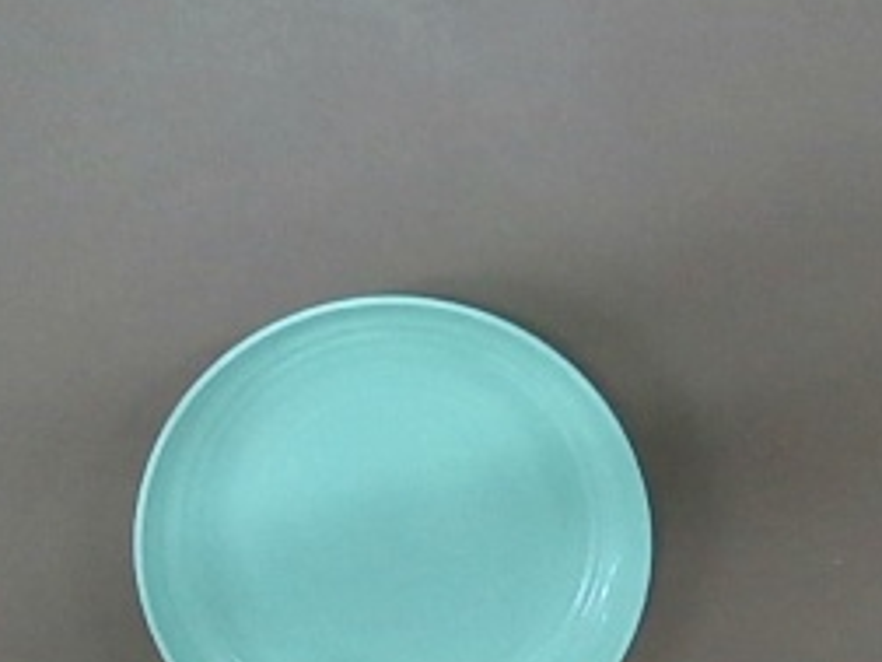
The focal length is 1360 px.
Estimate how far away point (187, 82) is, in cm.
51.3
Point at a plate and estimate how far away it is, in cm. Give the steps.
Pixel: (390, 506)
Endpoints: (134, 544), (649, 544)
Size in the image = 649 - 134 = 515 px
Physical size: about 19.9 cm
Depth = focal length * physical size / size in the image = 1360 * 19.9 / 515 = 52.6 cm
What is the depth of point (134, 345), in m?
0.530
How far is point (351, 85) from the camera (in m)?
0.515
